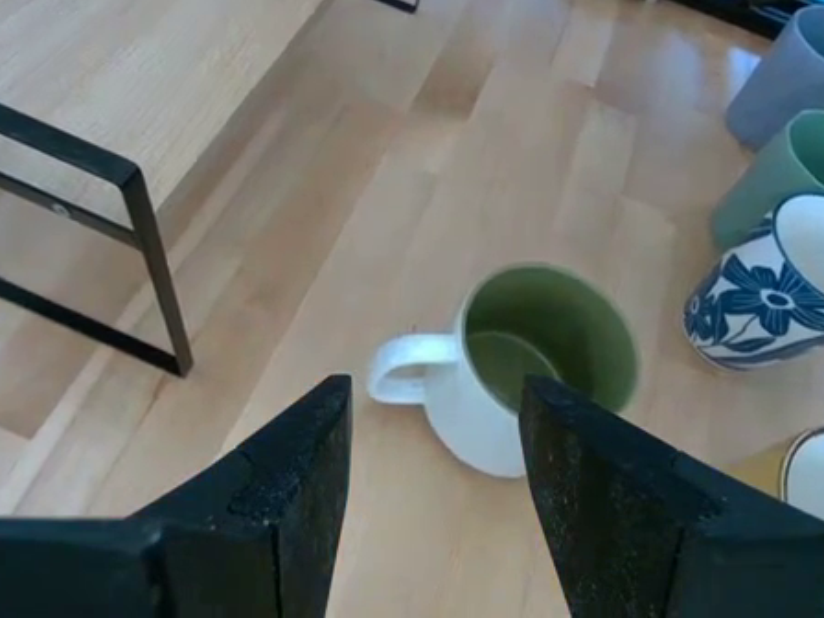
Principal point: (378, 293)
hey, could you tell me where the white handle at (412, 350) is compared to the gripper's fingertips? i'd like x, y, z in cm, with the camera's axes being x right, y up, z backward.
(0.7, -1.0, -19.4)
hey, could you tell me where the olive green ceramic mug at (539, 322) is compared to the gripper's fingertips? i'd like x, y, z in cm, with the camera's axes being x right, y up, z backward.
(8.7, 0.1, -25.2)
